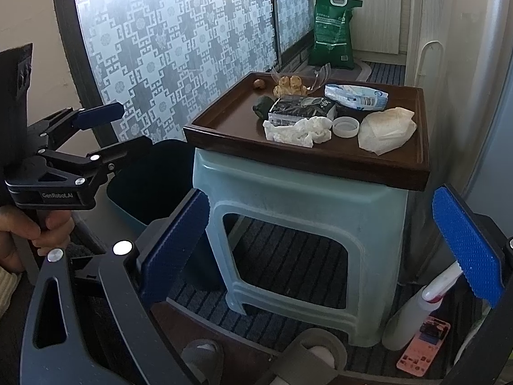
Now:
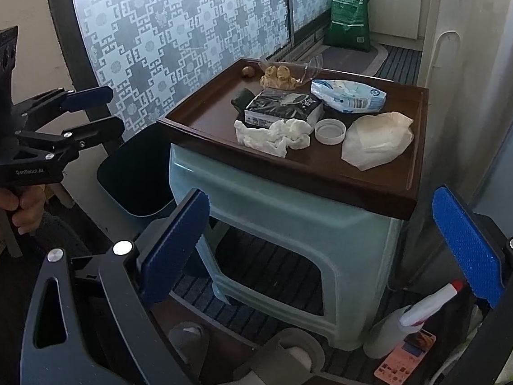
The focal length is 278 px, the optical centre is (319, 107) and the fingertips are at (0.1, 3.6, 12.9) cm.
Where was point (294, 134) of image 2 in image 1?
[318, 129]
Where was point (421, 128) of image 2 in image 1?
[422, 119]
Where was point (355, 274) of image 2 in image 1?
[378, 250]
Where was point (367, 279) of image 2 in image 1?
[388, 257]
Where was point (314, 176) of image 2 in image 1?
[341, 160]
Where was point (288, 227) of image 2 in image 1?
[316, 211]
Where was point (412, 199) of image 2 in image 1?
[425, 170]
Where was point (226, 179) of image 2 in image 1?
[257, 174]
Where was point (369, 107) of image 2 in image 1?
[376, 105]
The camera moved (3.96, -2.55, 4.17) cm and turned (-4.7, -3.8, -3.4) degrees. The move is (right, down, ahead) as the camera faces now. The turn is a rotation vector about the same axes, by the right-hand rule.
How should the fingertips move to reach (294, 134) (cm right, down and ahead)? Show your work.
Match in image 1: (318, 129)
Lens distortion: small
With the camera's turn undone = (318, 129) rotated by (4.7, 3.8, 3.4) degrees = (336, 107)
Shift in x = 336 - 294 = 42 px
Pixels from centre = 336 - 319 = 17 px
Depth = (focal length * move right - pixels from centre * move ahead) / shift = (278 * 3.96 - 17 * 4.17) / 42 = (1100.88 - 70.89) / 42 = 1029.99 / 42 = 24.5 cm
Right of the camera = (x - centre x) * depth / focal length = (294 - 319) * 24.5 / 278 = -2.2 cm
Down from the camera = (y - centre y) * depth / focal length = (134 - 107) * 24.5 / 278 = 2.4 cm
From the fingertips = (right, down, depth) - fingertips = (-2.2, 2.4, 24.5) - (0.1, 3.6, 12.9) = (-2.3, -1.2, 11.6) cm
Is that point where the fingertips would close? no
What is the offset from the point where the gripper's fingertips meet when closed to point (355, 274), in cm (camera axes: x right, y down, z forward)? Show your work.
Match in image 1: (378, 250)
Lens distortion: too large to triangulate
Depth by eye ~ 24.0 cm
Right of the camera ~ 3.6 cm
Down from the camera ~ 16.6 cm
From the fingertips = (right, down, depth) - fingertips = (3.6, 16.6, 24.0) - (0.1, 3.6, 12.9) = (3.5, 13.0, 11.1) cm
Is that point where the fingertips would close? no
